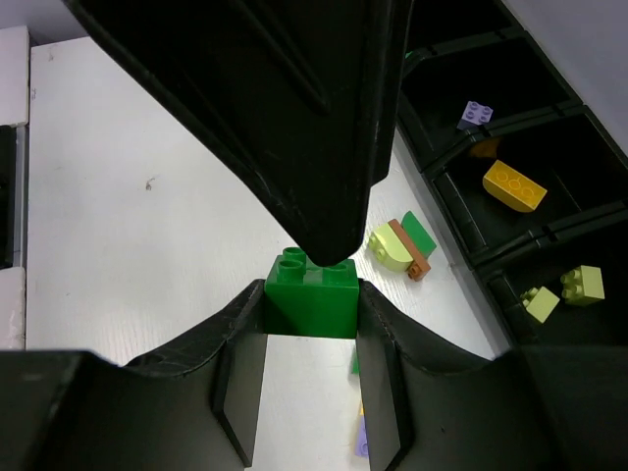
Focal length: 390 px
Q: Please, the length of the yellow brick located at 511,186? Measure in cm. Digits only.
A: 6.2
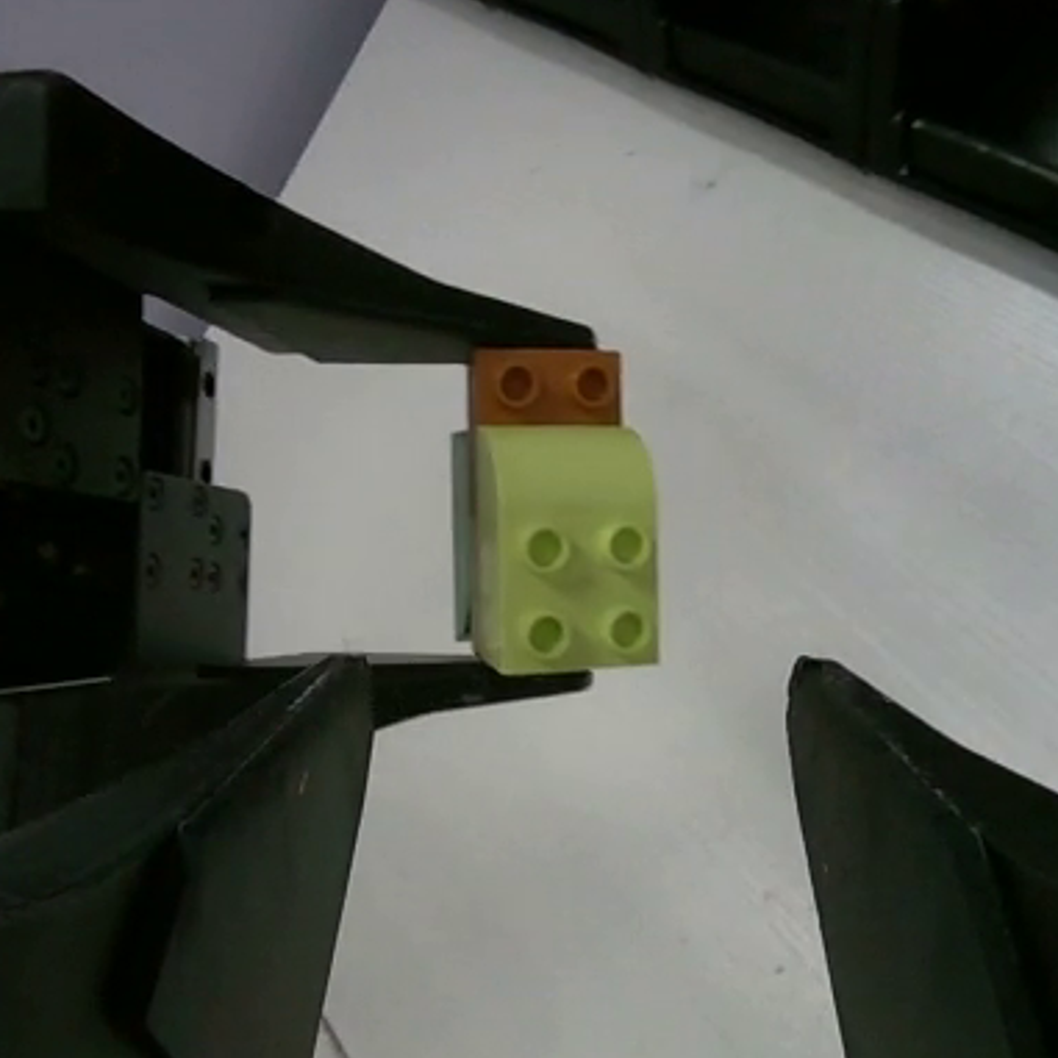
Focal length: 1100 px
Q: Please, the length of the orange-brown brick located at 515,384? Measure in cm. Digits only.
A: 3.1
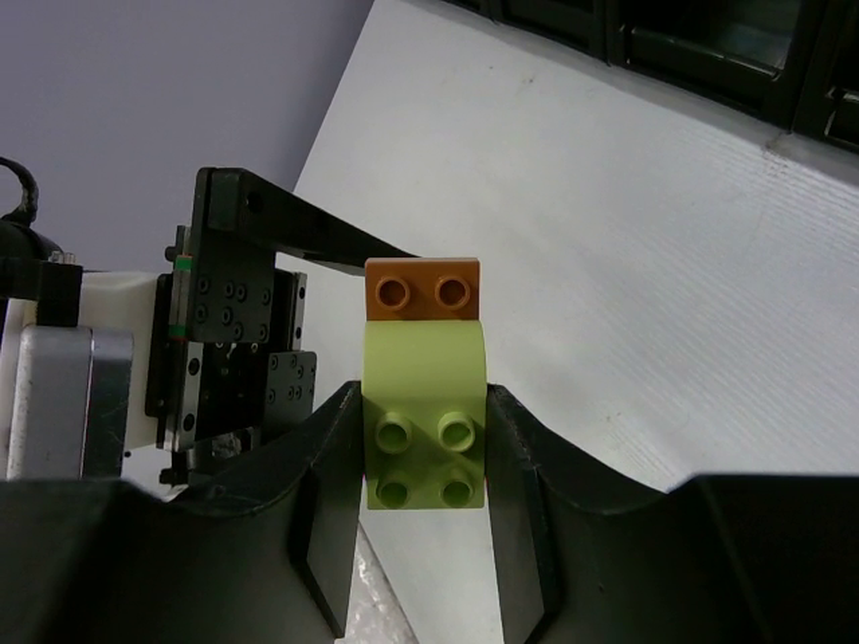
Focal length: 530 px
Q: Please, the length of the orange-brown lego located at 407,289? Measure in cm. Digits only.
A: 3.1
